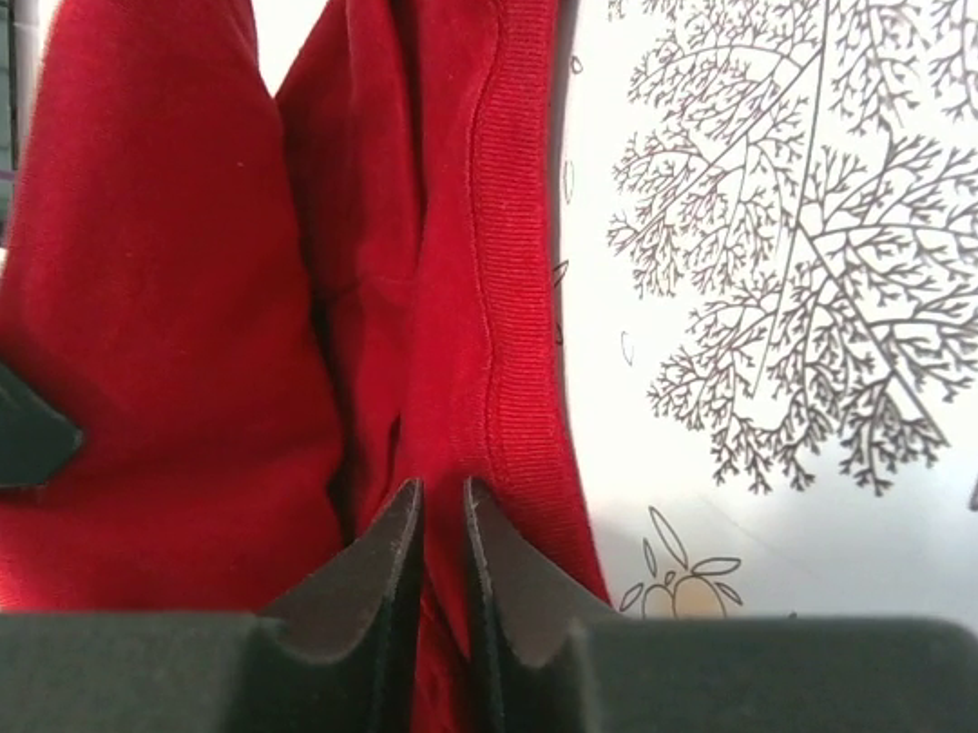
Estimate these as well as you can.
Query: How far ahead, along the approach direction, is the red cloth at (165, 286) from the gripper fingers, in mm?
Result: Roughly 24 millimeters ahead of the tips.
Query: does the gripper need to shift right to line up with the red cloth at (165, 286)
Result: no
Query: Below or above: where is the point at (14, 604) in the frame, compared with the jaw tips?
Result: The point at (14, 604) appears below the jaw tips in the frame.
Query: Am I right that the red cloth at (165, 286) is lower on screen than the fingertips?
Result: No.
